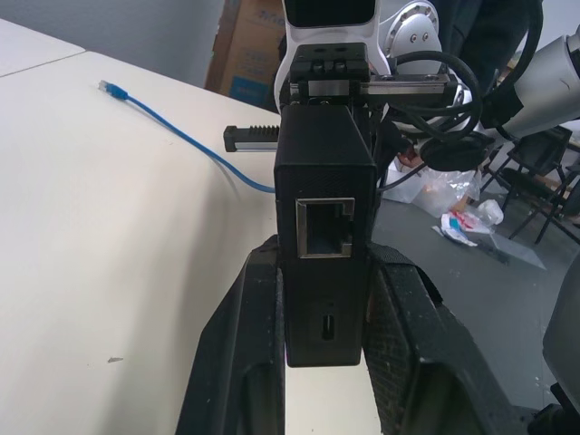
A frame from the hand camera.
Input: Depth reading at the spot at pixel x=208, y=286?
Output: roughly 9.3 inches
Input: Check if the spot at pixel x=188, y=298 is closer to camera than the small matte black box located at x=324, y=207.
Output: no
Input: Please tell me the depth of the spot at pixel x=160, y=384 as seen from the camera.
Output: roughly 6.8 inches
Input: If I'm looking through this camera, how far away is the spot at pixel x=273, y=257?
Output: roughly 3.3 inches
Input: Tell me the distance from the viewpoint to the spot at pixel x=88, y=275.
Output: roughly 8.2 inches
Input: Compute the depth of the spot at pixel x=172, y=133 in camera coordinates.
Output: roughly 15.9 inches
